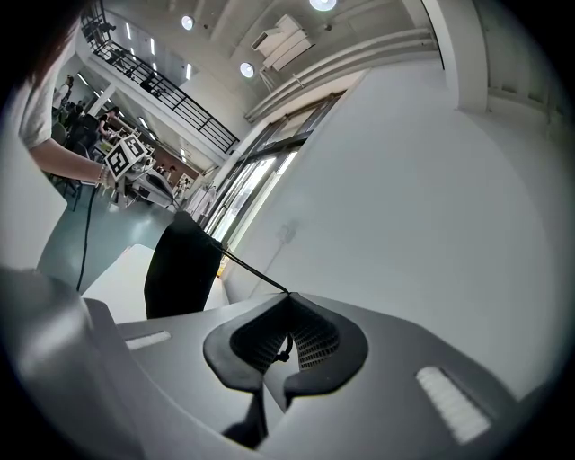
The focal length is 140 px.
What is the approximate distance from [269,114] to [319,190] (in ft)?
15.524

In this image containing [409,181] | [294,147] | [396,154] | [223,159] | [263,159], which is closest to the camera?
[409,181]

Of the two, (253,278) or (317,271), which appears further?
(253,278)

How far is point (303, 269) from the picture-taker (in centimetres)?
57.9

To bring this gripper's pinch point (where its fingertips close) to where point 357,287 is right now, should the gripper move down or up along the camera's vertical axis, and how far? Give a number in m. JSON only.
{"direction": "down", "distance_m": 0.156}

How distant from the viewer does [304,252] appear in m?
0.622

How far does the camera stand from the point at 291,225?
75.9cm

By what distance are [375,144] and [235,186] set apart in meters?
2.836

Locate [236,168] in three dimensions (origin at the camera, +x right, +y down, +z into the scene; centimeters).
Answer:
(-153.2, -172.5, 371.6)

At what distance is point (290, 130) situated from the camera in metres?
2.897

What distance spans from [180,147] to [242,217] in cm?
561.7

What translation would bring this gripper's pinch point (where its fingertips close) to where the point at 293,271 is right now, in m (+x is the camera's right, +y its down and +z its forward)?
(0.031, 0.158, 0.500)

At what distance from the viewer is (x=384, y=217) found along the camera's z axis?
0.455 m

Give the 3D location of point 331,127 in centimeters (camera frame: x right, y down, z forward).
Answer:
(38.3, -86.6, 99.6)

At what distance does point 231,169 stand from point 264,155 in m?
2.056

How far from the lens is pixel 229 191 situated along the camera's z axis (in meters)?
3.014

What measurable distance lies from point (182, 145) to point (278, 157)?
5227mm

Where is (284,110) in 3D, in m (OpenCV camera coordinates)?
(-0.116, -3.577, 3.406)

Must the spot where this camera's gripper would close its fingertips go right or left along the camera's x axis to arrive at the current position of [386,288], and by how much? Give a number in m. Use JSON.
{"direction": "right", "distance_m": 0.319}

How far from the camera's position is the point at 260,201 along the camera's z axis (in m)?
1.915

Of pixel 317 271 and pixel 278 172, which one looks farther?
pixel 278 172

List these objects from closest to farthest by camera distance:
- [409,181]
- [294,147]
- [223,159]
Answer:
[409,181], [294,147], [223,159]

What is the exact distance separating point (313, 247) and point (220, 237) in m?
2.026

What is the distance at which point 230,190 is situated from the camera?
3.054 m

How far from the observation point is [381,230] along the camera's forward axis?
443mm

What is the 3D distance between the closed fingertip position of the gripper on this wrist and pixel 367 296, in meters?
0.418

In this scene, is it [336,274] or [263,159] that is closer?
[336,274]
